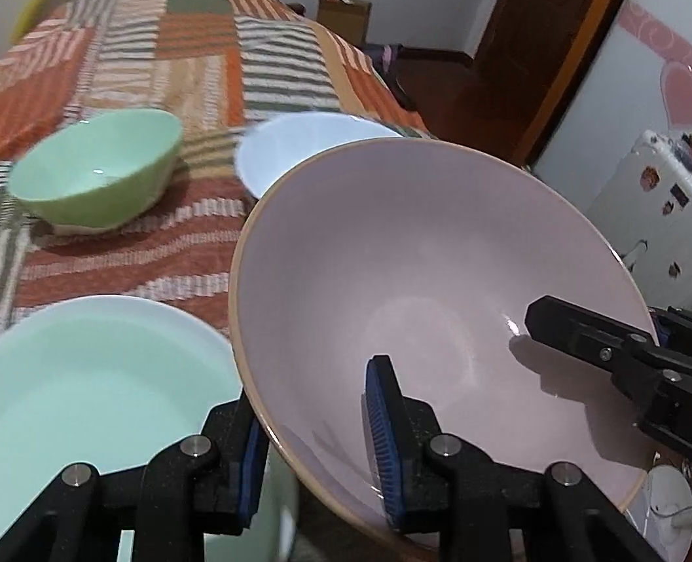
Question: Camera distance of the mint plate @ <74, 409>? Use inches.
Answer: around 7 in

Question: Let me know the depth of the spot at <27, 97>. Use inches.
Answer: around 13 in

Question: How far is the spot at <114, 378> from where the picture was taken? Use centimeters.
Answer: around 18 cm

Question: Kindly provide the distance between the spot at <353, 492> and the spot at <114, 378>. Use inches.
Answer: around 6 in

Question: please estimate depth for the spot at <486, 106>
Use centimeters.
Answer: around 189 cm

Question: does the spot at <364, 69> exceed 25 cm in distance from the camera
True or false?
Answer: true

